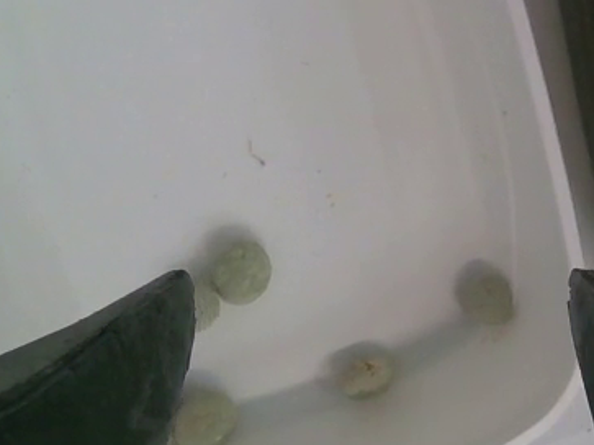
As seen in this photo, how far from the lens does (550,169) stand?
0.998 ft

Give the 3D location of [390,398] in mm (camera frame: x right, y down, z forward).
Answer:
(57, 107, 384)

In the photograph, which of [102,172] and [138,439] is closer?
[138,439]

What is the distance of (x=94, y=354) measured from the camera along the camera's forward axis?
0.10m

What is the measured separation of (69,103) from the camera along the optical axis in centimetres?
35.6

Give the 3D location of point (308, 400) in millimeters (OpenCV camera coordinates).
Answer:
(8, 106, 385)

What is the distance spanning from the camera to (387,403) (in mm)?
383

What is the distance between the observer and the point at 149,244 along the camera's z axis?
0.37 m

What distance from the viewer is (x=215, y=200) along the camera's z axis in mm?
368

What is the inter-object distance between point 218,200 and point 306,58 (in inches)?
3.73

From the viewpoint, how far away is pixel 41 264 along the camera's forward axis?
1.179ft

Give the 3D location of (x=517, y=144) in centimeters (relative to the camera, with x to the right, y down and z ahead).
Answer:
(11.8, -4.2, 32.8)

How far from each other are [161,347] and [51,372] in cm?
3.9

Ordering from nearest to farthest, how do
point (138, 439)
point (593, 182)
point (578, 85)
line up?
point (138, 439) → point (578, 85) → point (593, 182)

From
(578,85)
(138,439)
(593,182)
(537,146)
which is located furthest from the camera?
(593,182)

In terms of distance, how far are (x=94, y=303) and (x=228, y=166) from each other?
0.10 m

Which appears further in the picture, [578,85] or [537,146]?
[578,85]

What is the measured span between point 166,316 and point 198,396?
0.803ft

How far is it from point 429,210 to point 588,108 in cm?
11.0

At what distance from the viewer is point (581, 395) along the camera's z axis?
406 mm

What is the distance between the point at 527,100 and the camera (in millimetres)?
305

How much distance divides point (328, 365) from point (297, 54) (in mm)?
183
